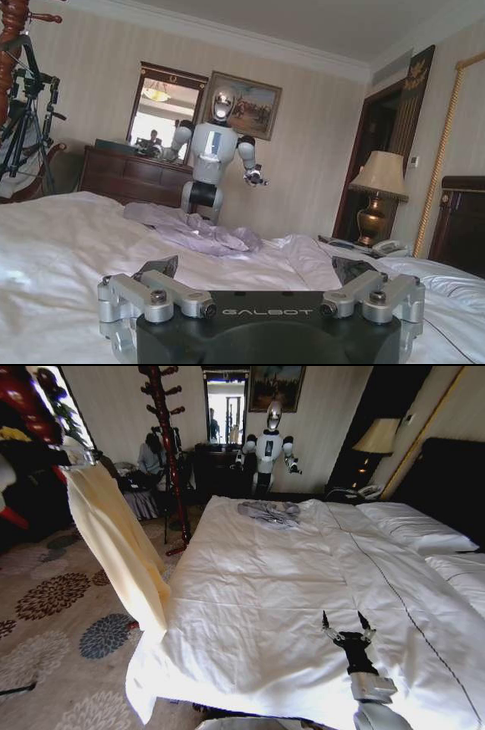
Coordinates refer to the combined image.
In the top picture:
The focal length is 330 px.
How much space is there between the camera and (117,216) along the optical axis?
137.4cm

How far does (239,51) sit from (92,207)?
280.2cm

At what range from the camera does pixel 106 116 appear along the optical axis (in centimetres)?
357.9

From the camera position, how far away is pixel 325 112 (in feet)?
12.285

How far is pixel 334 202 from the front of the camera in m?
3.766

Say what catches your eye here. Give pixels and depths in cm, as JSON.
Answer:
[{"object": "dark dresser", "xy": [135, 175], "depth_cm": 314.6}]

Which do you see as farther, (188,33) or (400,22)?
(188,33)

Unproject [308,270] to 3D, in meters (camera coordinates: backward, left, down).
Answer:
(-1.083, -0.220, 0.294)

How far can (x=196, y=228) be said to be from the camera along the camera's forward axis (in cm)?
137.0

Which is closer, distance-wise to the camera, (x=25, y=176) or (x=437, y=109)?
(x=437, y=109)

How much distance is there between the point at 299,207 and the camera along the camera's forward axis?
12.301 feet

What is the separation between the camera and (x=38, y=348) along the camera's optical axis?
0.419m

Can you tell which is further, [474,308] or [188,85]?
[188,85]

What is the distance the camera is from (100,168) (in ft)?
10.176

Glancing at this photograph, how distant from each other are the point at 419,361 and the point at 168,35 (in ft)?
12.442

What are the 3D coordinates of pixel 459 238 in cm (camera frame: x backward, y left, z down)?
(-182.2, -121.5, 31.9)

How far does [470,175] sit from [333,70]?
7.582 ft

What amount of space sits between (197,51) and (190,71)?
229 mm
